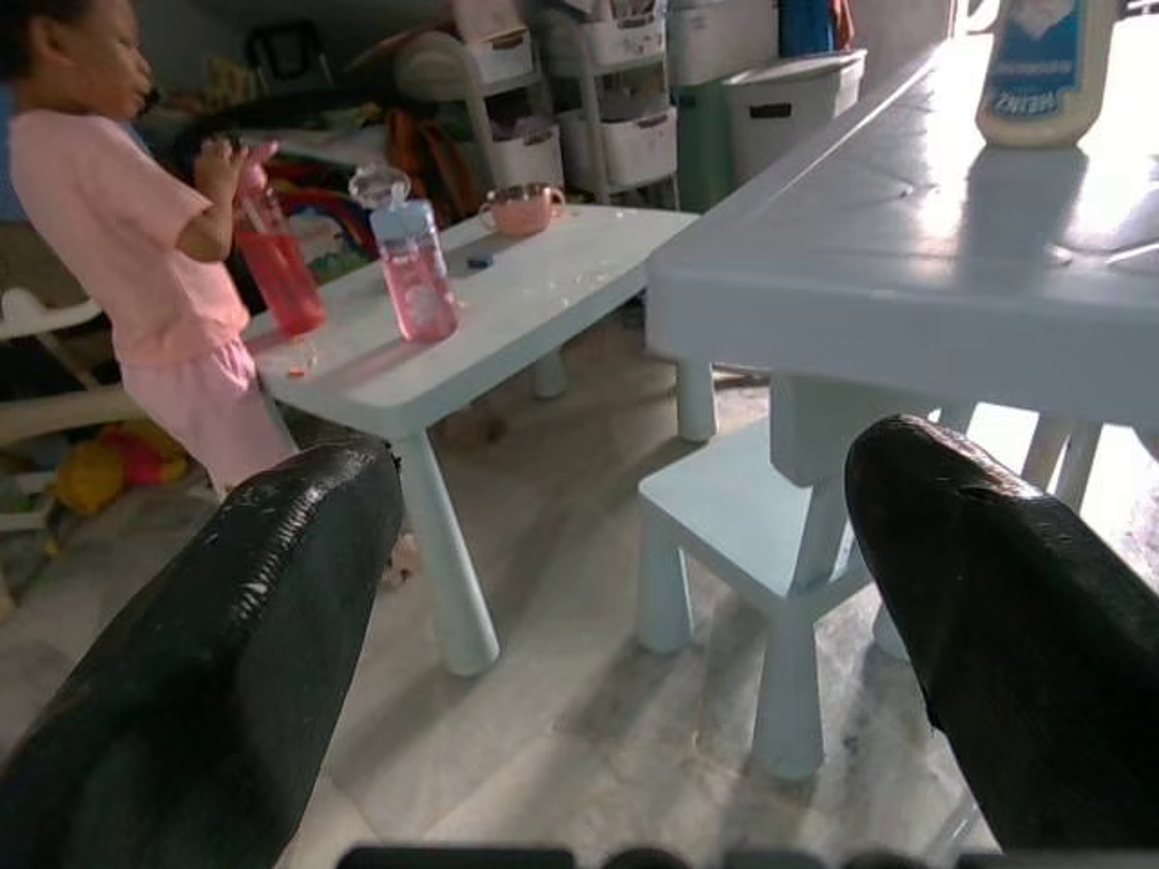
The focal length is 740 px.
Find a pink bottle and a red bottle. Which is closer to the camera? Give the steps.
Pink bottle: at (413, 267), depth ≈ 94.4 cm
Red bottle: at (283, 272), depth ≈ 107.0 cm
Compare the depths: 94.4 < 107.0
Answer: pink bottle
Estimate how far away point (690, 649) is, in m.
1.070
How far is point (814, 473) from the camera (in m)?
0.622
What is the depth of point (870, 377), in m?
0.286
